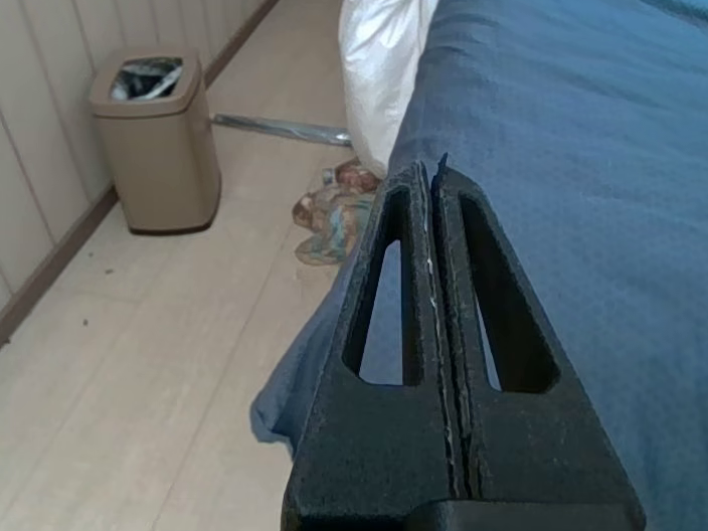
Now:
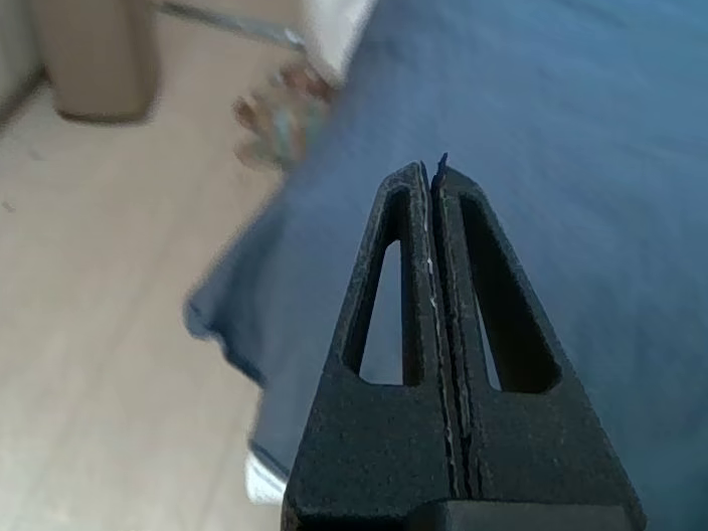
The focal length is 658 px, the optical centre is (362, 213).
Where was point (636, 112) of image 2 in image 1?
[671, 185]
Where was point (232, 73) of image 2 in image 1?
[287, 177]
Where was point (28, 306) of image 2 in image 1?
[106, 418]
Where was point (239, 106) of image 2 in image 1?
[295, 206]
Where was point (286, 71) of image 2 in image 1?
[337, 169]
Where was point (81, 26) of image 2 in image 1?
[147, 148]
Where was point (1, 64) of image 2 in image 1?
[76, 190]
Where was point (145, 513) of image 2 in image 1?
out of view
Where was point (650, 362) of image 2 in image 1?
out of view
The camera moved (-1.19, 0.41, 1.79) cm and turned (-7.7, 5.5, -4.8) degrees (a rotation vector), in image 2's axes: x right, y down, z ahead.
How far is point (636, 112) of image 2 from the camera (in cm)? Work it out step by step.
Same point in image 1: (671, 185)
Lens distortion: small
With the camera's turn undone = (671, 185) rotated by (7.7, -5.5, 4.8) degrees = (605, 121)
Shift in x = 605 - 636 = -31 px
Pixels from centre = 605 - 362 = 243 px
Depth = (focal length * move right - pixels from centre * move ahead) / shift = (658 * (-1.19) - 243 * 1.79) / (-31) = (-783.02 - 434.97) / (-31) = -1217.99 / (-31) = 39.3 cm
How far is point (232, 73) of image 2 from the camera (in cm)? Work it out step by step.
Same point in image 1: (287, 177)
Lens distortion: small
With the camera's turn undone = (287, 177) rotated by (7.7, -5.5, 4.8) degrees = (227, 77)
Shift in x = 227 - 232 = -5 px, too small to triangulate
Depth: about 110.7 cm
